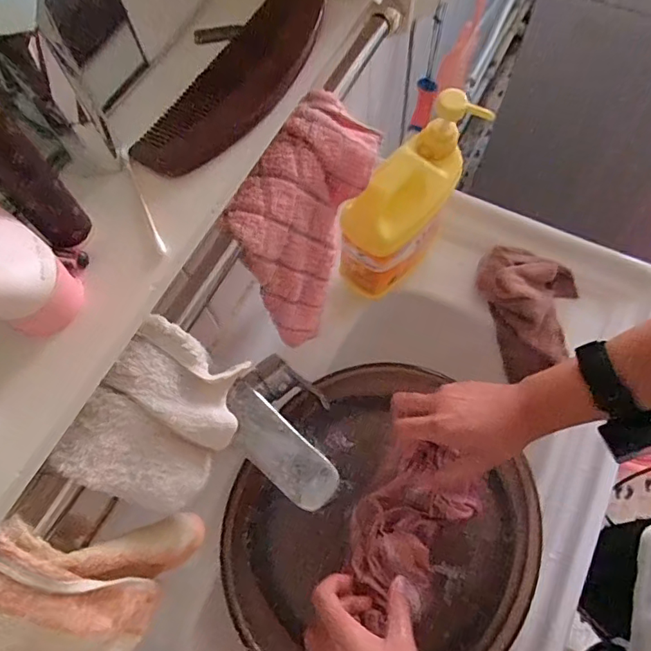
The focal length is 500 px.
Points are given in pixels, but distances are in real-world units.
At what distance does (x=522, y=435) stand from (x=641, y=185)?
82.8cm

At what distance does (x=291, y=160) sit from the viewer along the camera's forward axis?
349mm

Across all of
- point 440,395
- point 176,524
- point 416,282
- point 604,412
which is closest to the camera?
point 176,524

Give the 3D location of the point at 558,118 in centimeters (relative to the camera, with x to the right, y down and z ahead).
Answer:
(48.3, -42.9, 103.6)

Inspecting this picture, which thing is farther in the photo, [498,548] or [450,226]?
[450,226]

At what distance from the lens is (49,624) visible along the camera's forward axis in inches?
10.57

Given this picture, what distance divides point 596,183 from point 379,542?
0.957 m

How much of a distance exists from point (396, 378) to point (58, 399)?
15.54 inches

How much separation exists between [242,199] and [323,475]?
20.5 cm

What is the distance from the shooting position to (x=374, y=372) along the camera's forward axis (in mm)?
583

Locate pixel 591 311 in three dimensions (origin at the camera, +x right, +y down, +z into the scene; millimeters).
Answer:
(340, -18, 638)

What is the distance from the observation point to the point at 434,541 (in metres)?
0.510

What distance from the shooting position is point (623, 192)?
1.058 meters

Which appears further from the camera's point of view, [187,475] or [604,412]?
[604,412]

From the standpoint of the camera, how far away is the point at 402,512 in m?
0.533

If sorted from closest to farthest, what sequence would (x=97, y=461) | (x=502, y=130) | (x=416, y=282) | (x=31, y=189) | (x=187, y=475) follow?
(x=31, y=189)
(x=97, y=461)
(x=187, y=475)
(x=416, y=282)
(x=502, y=130)

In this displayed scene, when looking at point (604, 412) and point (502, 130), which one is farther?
point (502, 130)

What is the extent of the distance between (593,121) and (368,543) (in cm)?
94.0

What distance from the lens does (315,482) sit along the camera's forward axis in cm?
36.3

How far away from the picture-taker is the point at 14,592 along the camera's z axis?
0.250 m

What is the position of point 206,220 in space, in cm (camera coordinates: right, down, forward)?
(-6.2, -5.5, 26.0)

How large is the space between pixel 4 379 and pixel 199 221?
119 millimetres

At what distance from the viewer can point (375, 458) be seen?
578 millimetres
